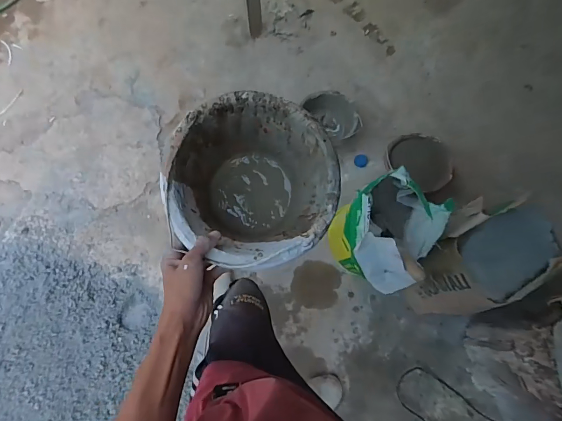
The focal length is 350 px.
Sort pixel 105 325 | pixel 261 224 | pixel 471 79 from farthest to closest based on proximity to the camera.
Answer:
pixel 471 79, pixel 105 325, pixel 261 224

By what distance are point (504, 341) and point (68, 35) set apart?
2.235 metres

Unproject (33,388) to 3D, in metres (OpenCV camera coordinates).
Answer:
(-0.781, 0.558, 1.060)

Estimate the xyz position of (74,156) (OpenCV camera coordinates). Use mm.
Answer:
(-935, -244, 1471)

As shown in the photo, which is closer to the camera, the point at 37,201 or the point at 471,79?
the point at 37,201

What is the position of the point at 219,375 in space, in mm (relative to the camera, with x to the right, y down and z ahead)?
(-104, 265, 574)

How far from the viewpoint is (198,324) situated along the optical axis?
44.0 cm

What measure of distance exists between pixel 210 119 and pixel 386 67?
1483 millimetres

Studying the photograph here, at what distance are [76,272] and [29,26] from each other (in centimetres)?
133.8

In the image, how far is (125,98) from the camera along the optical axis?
1.548m

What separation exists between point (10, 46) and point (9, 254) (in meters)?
1.075

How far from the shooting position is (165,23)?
165.7 cm

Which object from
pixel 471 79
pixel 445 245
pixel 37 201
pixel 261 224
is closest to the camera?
pixel 261 224

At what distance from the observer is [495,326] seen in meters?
1.235

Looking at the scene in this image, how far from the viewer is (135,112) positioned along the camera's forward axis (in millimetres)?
1526

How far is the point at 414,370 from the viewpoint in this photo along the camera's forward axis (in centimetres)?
134.0

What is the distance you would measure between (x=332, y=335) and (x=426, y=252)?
0.557m

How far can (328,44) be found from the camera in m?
1.700

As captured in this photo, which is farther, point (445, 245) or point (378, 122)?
point (378, 122)

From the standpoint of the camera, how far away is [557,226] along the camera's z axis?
43.01 inches

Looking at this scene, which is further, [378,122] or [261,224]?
[378,122]

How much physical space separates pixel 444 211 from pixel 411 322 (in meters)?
0.559

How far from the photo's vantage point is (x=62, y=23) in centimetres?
164.3
